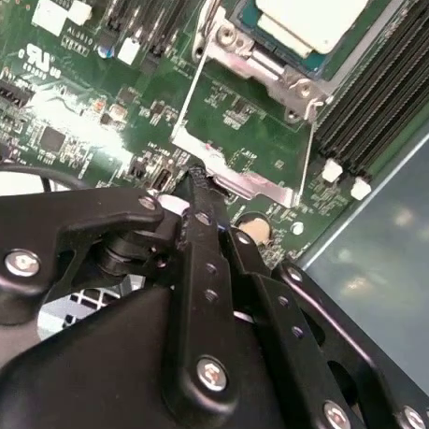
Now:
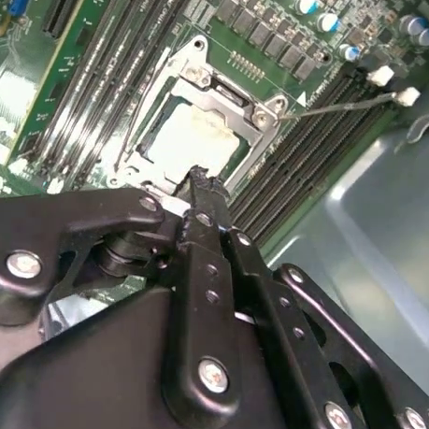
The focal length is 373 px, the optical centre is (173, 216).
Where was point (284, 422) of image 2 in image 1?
on the gripper
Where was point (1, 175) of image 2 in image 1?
[47, 50]
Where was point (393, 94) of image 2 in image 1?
out of view
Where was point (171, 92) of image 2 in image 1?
out of view
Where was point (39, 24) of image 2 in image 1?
out of view
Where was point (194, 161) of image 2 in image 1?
[316, 10]
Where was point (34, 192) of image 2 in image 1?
[91, 75]
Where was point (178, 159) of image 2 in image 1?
[295, 7]
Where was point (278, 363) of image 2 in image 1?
on the gripper
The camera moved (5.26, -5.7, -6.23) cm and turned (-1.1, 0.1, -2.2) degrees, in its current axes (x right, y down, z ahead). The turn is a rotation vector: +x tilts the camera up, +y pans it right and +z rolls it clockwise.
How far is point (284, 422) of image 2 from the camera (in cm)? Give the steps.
In image 1: it moves with the camera, so can't triangulate
Depth by eye ~ 6.8 cm
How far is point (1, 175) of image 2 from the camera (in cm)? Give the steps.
In image 1: (47, 50)
Lens distortion: small
With the camera's turn undone = (47, 50) rotated by (1.1, -0.1, 2.2) degrees = (52, 36)
Disparity in y = 36 - 175 = -139 px
Pixels from centre = 36 - 216 = -180 px
Depth = (focal length * move down - pixels from centre * move ahead) / disparity = (373 * (-5.7) - (-180) * (-6.23)) / (-139) = (-2126.1 - 1121.4) / (-139) = -3247.5 / (-139) = 23.4 cm
